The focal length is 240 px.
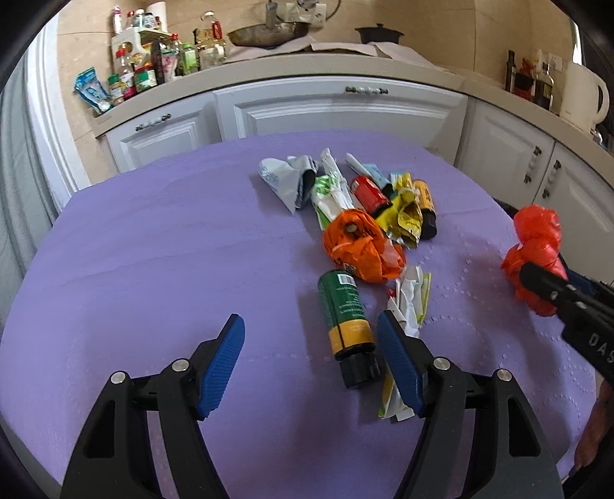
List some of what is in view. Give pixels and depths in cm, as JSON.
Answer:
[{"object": "white wrapper", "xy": [407, 299], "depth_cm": 13.1}, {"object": "green bottle", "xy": [345, 311], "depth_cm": 12.6}]

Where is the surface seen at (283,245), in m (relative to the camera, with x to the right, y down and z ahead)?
(-0.022, -0.010, 0.193)

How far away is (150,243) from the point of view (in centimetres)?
20.6

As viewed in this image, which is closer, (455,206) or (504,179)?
(455,206)

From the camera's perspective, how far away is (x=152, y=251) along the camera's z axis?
19.7 centimetres

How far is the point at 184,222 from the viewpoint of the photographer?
226mm

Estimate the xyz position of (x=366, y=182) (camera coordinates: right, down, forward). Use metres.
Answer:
(0.055, -0.074, 0.220)

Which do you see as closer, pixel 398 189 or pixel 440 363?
pixel 440 363

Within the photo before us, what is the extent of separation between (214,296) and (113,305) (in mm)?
108

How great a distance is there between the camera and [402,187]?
0.196 m

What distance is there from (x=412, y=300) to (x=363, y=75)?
644 millimetres

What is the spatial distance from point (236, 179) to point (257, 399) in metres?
0.258

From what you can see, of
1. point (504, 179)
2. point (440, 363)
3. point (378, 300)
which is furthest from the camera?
point (504, 179)

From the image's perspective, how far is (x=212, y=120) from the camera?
525mm

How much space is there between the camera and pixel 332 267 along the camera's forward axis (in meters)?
0.175

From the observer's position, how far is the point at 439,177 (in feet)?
0.890

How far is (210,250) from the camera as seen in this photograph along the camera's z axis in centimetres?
19.4

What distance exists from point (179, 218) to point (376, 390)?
0.815 feet
